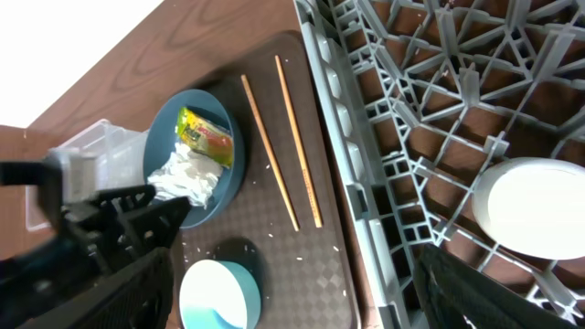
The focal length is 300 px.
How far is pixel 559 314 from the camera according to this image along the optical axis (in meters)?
0.217

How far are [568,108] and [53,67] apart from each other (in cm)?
92.9

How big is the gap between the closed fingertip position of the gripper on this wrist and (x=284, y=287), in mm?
306

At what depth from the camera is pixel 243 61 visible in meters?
0.446

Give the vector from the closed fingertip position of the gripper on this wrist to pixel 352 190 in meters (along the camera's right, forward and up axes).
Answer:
(0.052, 0.151, 0.012)

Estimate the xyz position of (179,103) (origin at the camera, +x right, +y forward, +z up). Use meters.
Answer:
(-0.175, 0.472, 0.094)

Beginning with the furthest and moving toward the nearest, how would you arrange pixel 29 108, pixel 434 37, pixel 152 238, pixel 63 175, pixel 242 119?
pixel 29 108
pixel 242 119
pixel 434 37
pixel 152 238
pixel 63 175

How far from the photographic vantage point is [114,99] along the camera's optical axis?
0.651 meters

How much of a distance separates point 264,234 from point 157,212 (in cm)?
15.6

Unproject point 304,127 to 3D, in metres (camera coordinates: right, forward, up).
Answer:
(0.019, 0.379, 0.045)

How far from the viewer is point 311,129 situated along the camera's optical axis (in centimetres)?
37.4

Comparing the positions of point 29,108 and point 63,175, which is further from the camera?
point 29,108

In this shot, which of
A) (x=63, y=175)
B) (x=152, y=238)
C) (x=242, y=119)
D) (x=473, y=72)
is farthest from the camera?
(x=242, y=119)

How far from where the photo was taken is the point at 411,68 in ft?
0.990

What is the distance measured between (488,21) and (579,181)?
0.182 metres

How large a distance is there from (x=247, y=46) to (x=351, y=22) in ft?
0.579

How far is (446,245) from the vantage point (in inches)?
11.15

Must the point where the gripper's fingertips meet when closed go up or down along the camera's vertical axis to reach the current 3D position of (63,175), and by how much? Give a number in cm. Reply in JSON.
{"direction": "up", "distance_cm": 2.4}

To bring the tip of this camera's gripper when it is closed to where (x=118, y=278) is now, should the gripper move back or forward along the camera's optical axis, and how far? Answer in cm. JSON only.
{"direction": "back", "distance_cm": 2.3}

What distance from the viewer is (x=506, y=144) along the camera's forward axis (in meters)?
0.192

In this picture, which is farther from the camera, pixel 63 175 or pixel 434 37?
pixel 434 37

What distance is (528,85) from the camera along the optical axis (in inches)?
9.97

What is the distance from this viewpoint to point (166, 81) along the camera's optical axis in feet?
1.816

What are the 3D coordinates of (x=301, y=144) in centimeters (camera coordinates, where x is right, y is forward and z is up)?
(1.5, 37.7, 2.3)

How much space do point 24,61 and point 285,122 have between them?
673 mm

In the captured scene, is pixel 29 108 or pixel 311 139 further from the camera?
pixel 29 108

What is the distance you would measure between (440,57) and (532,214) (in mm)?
177
